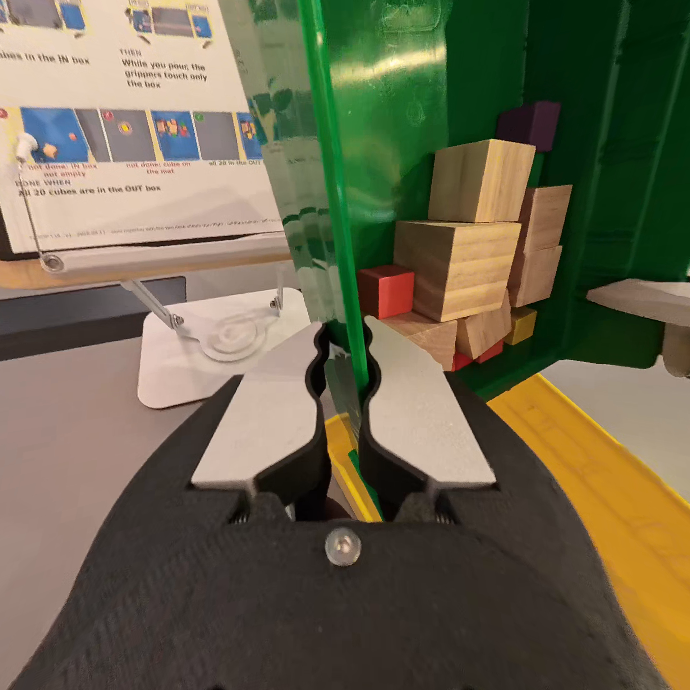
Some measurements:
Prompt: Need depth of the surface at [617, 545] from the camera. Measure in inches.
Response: 10.1 inches.

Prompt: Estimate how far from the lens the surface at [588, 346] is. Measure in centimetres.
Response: 21.1 centimetres.

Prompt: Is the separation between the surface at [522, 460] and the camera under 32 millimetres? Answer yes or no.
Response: No.

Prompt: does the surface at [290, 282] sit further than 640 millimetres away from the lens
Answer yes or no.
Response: No.

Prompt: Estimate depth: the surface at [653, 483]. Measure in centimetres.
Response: 22.6 centimetres.

